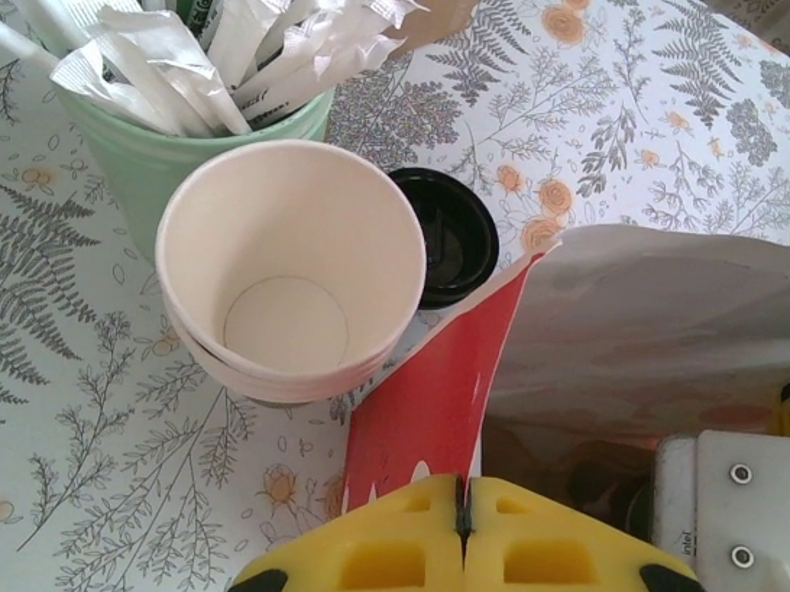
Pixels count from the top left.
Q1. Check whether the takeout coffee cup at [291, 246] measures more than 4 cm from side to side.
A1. yes

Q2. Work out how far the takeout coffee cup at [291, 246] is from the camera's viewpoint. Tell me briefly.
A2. 26.7 cm, roughly.

